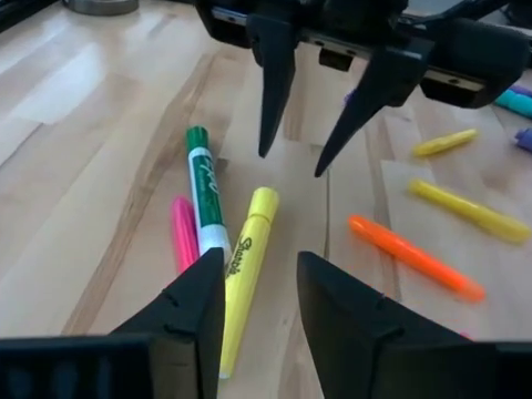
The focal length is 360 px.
Suppose the image is rotated so its right edge becomes the top edge. Would the pink marker at pixel 181,210 be above or below the yellow marker at pixel 503,226?
Answer: below
After turning the image 90 degrees clockwise, is the yellow marker at pixel 503,226 above or below the pink marker at pixel 181,210?
Answer: below
